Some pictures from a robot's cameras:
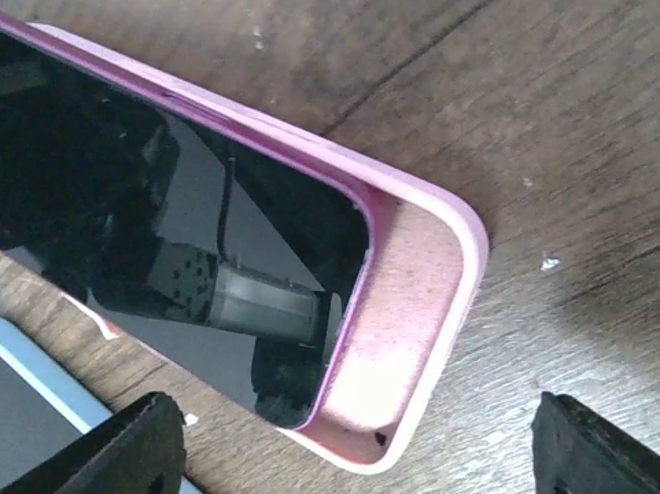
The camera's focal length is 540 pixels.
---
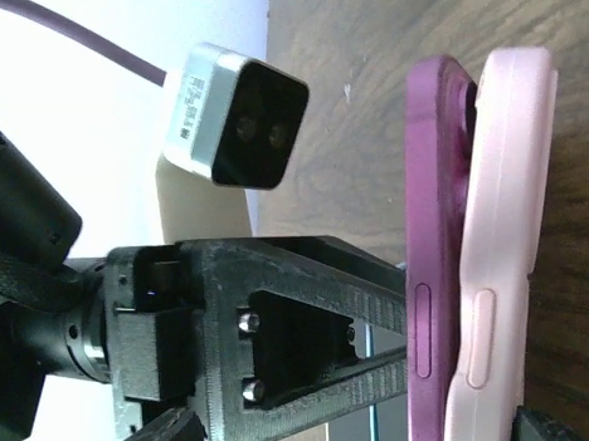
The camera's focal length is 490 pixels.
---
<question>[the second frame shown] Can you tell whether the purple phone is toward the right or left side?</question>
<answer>Right</answer>
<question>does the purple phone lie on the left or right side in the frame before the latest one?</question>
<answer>Left</answer>
